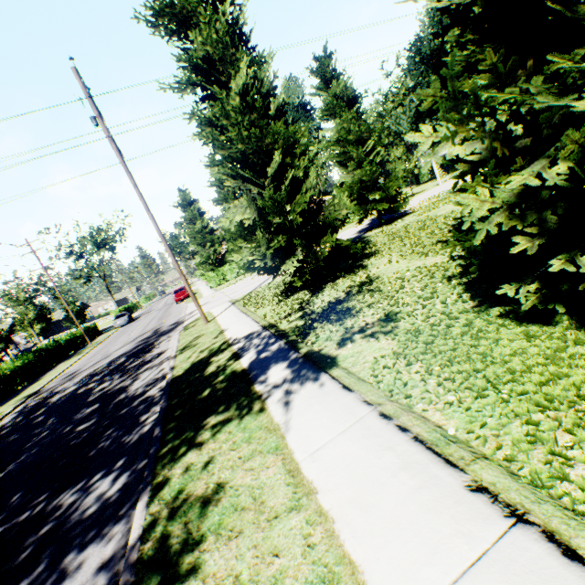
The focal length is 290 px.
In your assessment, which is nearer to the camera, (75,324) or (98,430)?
(98,430)

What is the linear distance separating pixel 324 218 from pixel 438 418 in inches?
325

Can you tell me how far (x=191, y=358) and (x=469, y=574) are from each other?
8.88 metres

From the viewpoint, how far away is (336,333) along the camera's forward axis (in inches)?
269

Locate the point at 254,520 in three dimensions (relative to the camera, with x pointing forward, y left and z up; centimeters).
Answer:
(297, 39, -232)

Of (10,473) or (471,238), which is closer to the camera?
(471,238)

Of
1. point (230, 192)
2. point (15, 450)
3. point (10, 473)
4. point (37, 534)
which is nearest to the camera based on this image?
point (37, 534)

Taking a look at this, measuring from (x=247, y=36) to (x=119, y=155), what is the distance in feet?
23.1

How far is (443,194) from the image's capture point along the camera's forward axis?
2519 centimetres

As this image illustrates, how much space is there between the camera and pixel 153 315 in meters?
33.9

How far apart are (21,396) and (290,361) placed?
20414 mm

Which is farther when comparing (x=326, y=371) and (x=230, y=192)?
(x=230, y=192)

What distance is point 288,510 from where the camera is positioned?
292 centimetres

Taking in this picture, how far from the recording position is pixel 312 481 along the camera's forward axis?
3133 millimetres

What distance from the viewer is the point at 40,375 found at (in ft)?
78.7

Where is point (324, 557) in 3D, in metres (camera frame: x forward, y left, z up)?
(2.38, -0.26, -2.16)

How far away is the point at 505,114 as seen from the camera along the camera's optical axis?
128 inches

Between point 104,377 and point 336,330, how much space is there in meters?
11.8

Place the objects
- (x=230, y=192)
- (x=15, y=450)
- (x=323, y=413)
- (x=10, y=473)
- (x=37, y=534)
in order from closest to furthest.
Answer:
(x=323, y=413)
(x=37, y=534)
(x=10, y=473)
(x=15, y=450)
(x=230, y=192)

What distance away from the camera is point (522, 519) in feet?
6.82

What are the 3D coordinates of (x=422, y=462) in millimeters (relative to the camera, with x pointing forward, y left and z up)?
(2807, -1250, -1627)

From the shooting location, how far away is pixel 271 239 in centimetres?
1054

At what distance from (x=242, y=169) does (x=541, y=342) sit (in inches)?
398
